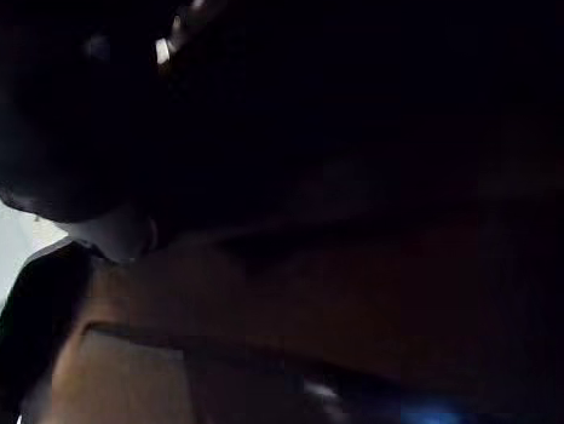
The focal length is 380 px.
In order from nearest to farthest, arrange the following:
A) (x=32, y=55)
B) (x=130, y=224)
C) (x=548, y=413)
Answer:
1. (x=32, y=55)
2. (x=548, y=413)
3. (x=130, y=224)

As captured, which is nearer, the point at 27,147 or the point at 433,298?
the point at 27,147

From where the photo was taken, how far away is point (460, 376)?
9.5 cm

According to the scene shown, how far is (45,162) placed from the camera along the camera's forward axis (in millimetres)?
76

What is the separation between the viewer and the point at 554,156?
0.326 ft

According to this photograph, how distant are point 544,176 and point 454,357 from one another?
0.05 metres

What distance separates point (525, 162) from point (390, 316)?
4.9cm

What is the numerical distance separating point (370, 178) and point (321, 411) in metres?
0.07

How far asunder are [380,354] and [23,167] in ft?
0.33

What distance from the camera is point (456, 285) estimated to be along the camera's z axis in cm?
10.2

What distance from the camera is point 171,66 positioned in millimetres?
98

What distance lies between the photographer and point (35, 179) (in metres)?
0.08

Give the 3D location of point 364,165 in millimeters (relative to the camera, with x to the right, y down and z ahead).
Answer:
(18, -10, 90)

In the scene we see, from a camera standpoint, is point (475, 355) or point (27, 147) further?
point (475, 355)

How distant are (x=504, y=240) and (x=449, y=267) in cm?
1.3

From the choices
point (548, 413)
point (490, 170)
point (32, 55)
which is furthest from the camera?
point (490, 170)

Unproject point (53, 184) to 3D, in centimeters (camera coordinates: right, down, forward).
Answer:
(-5.2, -0.6, 8.2)

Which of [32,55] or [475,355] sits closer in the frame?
[32,55]

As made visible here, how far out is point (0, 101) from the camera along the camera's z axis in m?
0.06

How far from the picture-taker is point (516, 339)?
92 millimetres

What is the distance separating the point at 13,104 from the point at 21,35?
1.2 centimetres

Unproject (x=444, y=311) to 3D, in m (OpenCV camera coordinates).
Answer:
(0.041, 0.026, 0.101)

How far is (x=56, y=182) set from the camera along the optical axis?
8.1 centimetres
